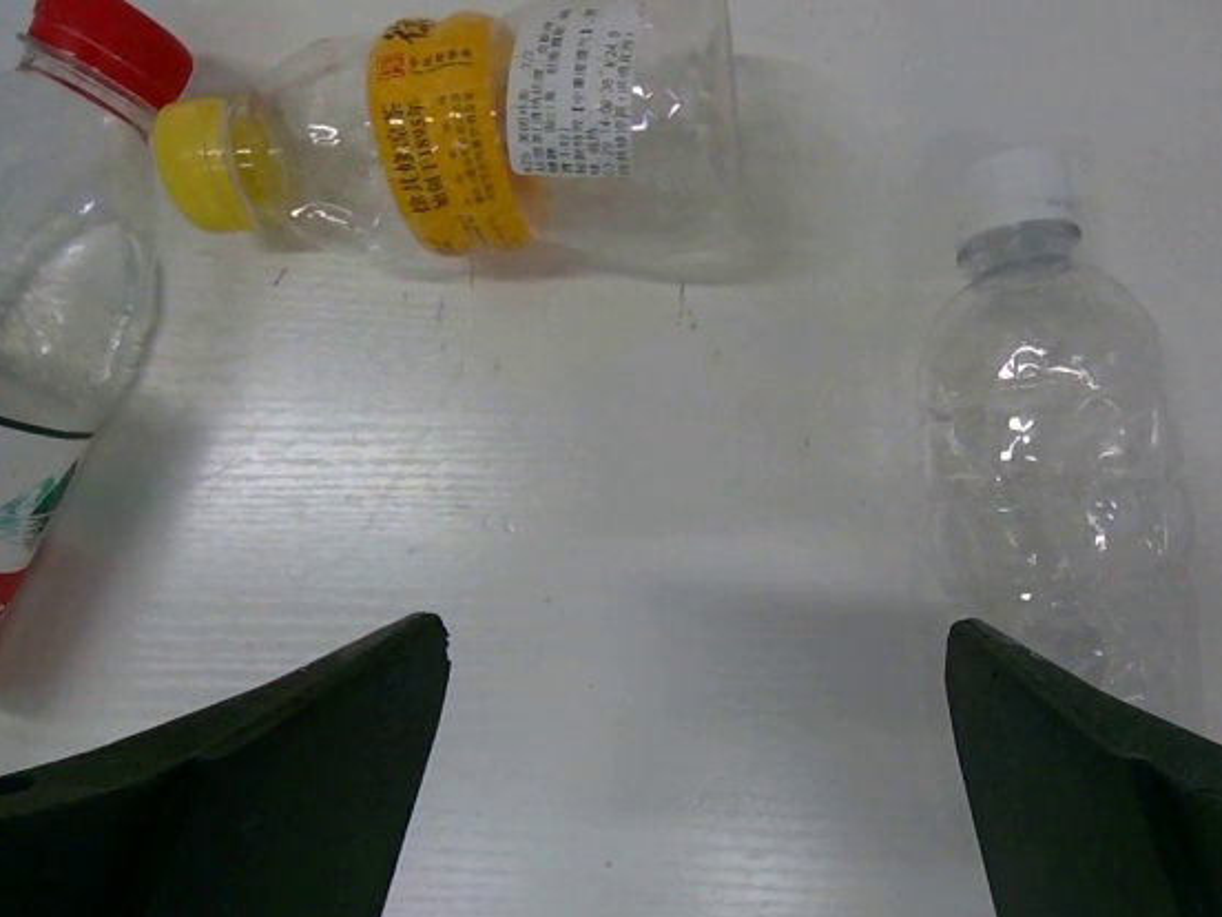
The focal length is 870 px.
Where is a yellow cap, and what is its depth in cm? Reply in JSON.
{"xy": [198, 165], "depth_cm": 21.1}
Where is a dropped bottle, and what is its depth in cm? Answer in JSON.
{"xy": [1063, 521], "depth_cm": 25.6}
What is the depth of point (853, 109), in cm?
25.5
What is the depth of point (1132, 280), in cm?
26.1
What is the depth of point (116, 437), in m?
0.245
